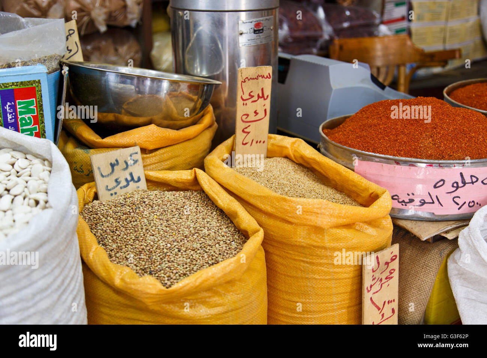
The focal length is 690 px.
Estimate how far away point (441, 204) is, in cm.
165.5
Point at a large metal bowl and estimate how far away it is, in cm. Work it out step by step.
Location: (135, 94)
Edges: (69, 88), (208, 100)
Apparent span = √((208 - 69)² + (100 - 88)²) = 140 px
Physical span ≈ 34.6 cm
Depth = focal length · physical span / apparent span = 690 · 34.6 / 140 = 170.5 cm
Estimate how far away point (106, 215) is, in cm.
160.6
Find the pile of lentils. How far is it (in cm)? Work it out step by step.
Location: (164, 232)
Edges: (85, 220), (246, 241)
Apparent span = √((246 - 85)² + (241 - 220)²) = 162 px
Physical span ≈ 37.0 cm
Depth = focal length · physical span / apparent span = 690 · 37.0 / 162 = 157.6 cm
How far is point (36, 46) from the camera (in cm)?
164.6
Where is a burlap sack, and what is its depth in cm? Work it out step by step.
Location: (193, 291)
Edges: (83, 274), (264, 268)
Apparent span = √((264 - 83)² + (274 - 268)²) = 181 px
Physical span ≈ 38.4 cm
Depth = focal length · physical span / apparent span = 690 · 38.4 / 181 = 146.4 cm
